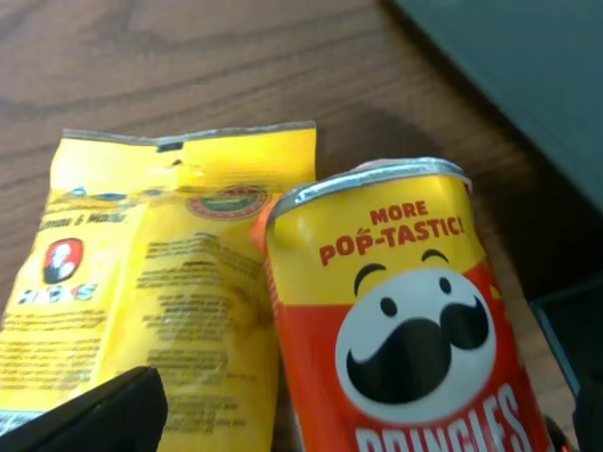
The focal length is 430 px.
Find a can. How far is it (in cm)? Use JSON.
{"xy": [414, 403], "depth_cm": 9.5}
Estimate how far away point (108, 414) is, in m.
0.08
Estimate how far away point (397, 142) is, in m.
0.18
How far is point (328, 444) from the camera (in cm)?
9.9
